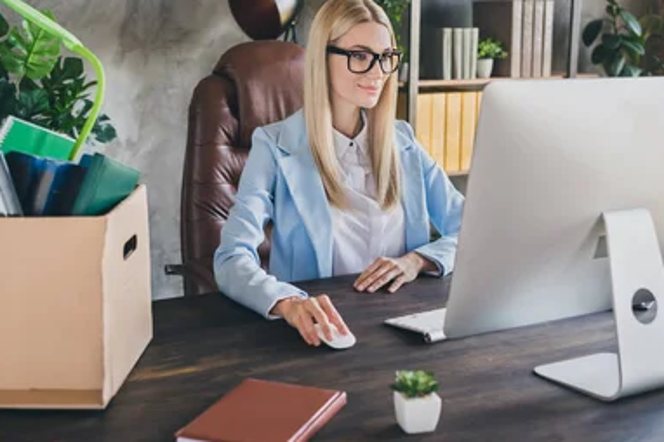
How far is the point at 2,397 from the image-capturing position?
125 cm

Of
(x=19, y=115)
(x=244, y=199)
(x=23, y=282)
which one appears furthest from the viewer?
(x=19, y=115)

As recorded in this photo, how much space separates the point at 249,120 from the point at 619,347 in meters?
1.49

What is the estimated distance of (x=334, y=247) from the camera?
2.15 m

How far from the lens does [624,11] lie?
4.34m

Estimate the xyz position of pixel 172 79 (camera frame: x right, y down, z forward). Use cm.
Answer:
(-62, -55, 359)

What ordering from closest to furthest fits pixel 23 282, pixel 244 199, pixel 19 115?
pixel 23 282 < pixel 244 199 < pixel 19 115

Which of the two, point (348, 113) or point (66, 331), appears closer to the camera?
point (66, 331)

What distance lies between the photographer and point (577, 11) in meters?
4.03

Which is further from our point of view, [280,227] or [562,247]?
[280,227]

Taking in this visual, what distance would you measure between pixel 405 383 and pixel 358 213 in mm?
1012

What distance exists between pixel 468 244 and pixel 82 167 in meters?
0.55

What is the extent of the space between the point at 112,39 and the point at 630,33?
2442 mm

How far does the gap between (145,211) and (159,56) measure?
223 cm

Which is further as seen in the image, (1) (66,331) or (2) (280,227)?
(2) (280,227)

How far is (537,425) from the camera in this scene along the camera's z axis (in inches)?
48.8

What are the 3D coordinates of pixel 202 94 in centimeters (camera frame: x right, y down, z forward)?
(-36, -35, 258)

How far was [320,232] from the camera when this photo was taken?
208 cm

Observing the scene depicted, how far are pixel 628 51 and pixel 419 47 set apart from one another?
40.7 inches

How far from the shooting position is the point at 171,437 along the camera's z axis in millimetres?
1182

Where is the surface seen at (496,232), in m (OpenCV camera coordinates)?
(0.23, 0.02, 1.28)

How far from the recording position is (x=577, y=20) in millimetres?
4038

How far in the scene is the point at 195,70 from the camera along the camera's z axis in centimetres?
361
